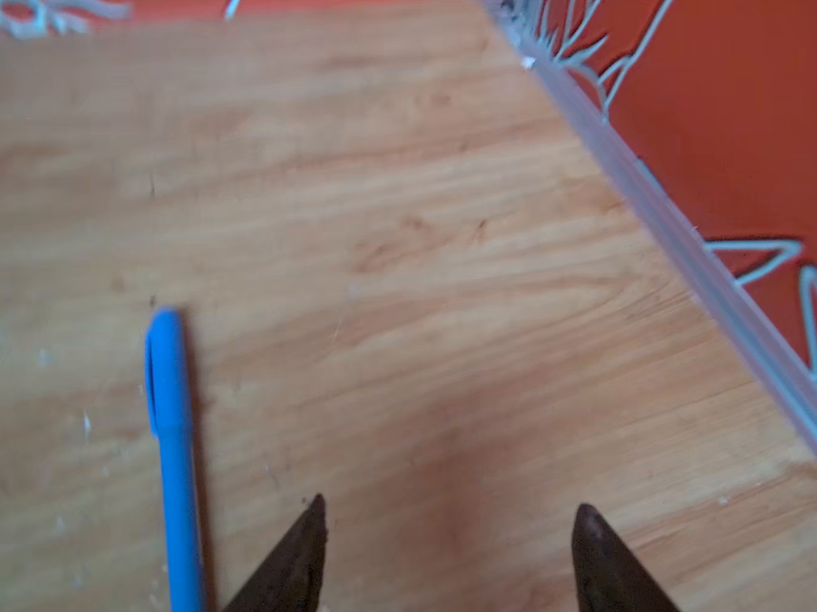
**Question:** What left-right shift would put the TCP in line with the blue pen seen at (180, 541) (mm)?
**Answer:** About 95 millimeters to the left.

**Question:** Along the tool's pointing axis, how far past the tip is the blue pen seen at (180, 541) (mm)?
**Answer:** It's 34 millimeters.

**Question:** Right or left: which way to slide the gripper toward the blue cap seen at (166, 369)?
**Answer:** Left!

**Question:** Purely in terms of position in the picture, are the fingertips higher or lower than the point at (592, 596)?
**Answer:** The fingertips are higher in the picture.

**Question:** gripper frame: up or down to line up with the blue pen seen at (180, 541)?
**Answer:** It's down.

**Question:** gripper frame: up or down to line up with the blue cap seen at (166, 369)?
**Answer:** Shift down.

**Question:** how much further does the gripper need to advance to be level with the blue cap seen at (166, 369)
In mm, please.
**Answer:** Looks like 84 millimeters.

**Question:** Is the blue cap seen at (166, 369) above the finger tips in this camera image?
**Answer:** Yes.

